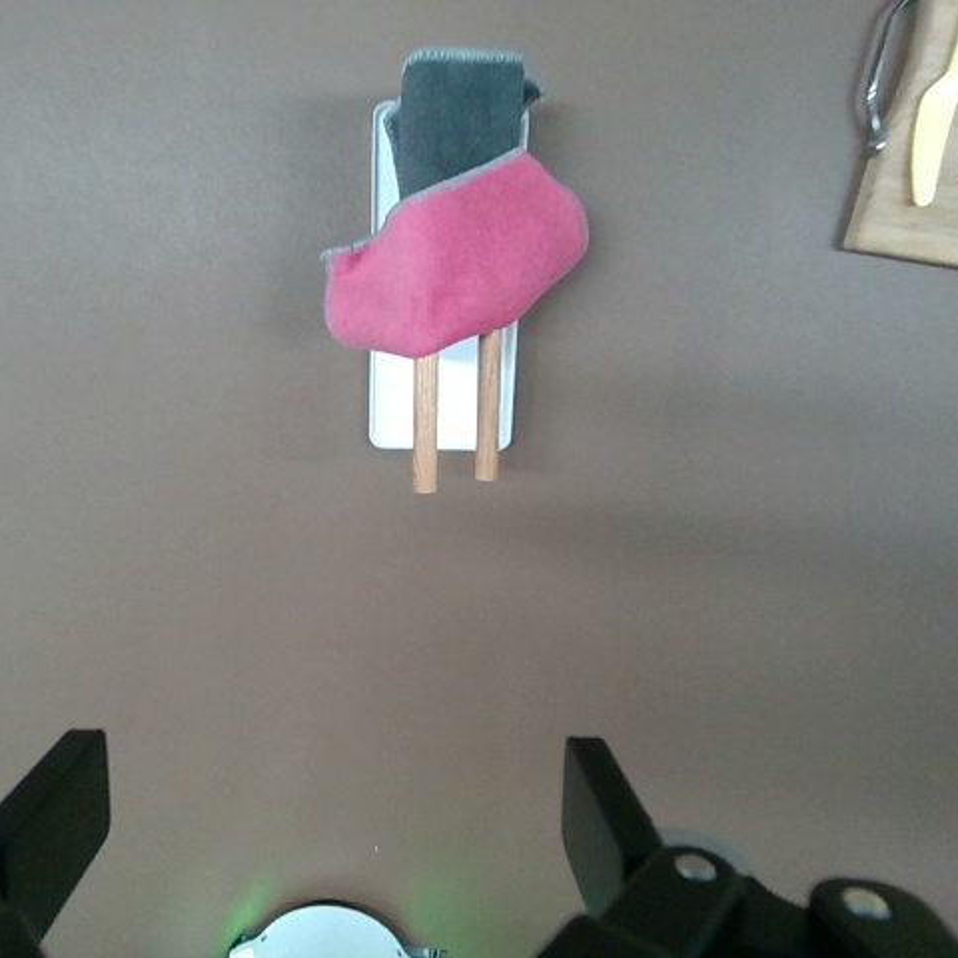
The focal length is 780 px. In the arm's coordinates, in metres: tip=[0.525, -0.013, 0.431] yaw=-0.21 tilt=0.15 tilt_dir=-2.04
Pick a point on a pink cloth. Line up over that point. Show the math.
Pink cloth: at (458, 260)
Spot straight below the gripper: (394, 440)
Error right in the picture ~ 0.040 m
Error up in the picture ~ 0.123 m
Picture right, in the arm's axes = (cos(yaw), sin(yaw)) = (cos(-0.21), sin(-0.21)) = (0.978, -0.208)
Picture up, in the arm's axes = (-sin(yaw), cos(yaw)) = (0.208, 0.978)
Move = error right * picture right + error up * picture up = 0.040 * (0.978, -0.208) + 0.123 * (0.208, 0.978) = (0.065, 0.112) m
New position = tip + move = (0.525, -0.013) + (0.065, 0.112) = (0.590, 0.099) m
Length of the move = sqrt(0.065**2 + 0.112**2) = 0.129 m
Already lined up (within 0.02 m)? 0.129 >= 0.02, so no
